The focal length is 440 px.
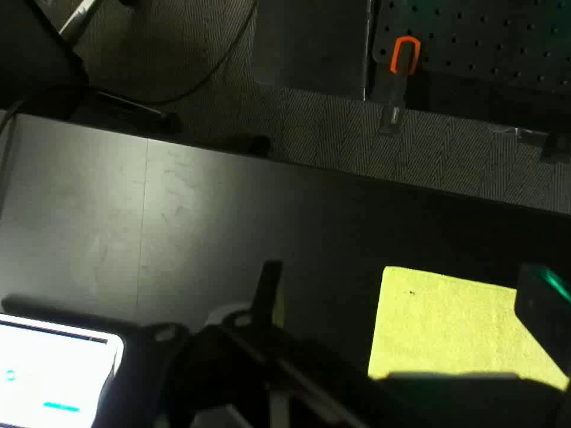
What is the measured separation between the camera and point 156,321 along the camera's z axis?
0.76m

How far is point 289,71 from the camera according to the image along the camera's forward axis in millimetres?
551

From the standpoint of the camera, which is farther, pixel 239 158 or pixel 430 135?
pixel 430 135

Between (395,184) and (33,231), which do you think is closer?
(395,184)

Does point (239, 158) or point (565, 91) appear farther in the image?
point (239, 158)

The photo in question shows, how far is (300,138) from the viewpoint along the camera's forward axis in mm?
1402

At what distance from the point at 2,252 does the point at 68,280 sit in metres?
0.13

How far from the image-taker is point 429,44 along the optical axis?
0.49 metres

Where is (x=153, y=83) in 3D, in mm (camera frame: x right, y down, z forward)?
(-428, -427, 1468)

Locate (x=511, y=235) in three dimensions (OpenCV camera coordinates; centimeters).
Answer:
(31.8, 3.1, 59.2)

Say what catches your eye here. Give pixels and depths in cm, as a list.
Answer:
- perforated plate [489, 41]: 47.5 cm

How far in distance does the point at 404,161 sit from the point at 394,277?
77.6cm

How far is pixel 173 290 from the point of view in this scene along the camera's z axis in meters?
0.74

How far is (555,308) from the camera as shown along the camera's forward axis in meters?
0.13

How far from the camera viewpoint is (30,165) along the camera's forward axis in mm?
741

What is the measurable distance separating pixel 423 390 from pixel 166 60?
151.1cm

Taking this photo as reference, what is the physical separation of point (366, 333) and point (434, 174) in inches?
31.56

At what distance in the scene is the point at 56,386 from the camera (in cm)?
76.6
